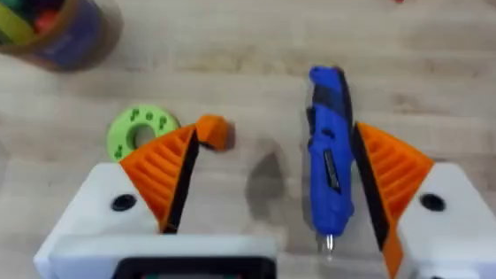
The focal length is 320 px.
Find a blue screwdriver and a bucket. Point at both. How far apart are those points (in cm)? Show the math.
Blue screwdriver: at (330, 111), depth ≈ 38.3 cm
Bucket: at (58, 49), depth ≈ 39.7 cm
Difference across the image ≈ 33.9 cm
Depth difference = 39.7 - 38.3 = 1.4 cm
Total distance = sqrt(difference across the image^2 + depth difference^2) = sqrt(33.9^2 + 1.4^2) = 33.9 cm
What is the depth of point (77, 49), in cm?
41.9
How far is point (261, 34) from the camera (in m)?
0.457
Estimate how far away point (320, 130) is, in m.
0.378
